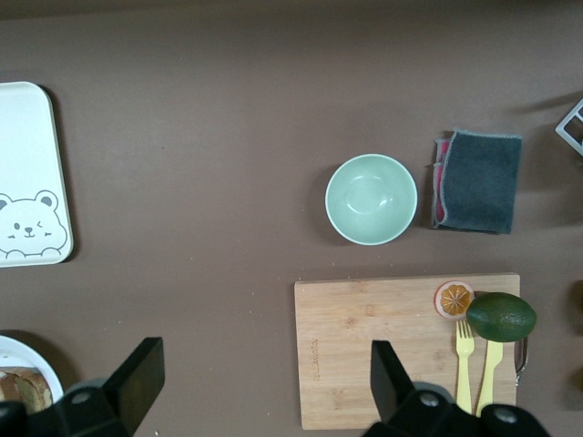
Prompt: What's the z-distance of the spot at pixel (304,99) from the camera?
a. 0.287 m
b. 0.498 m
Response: b.

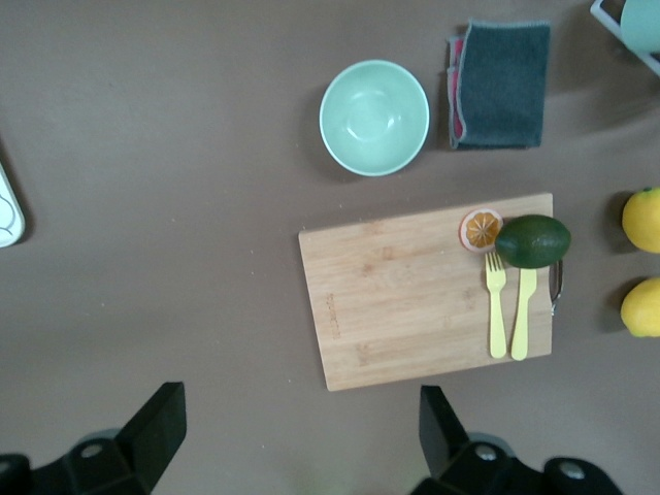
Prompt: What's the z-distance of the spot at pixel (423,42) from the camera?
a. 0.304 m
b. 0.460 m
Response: b.

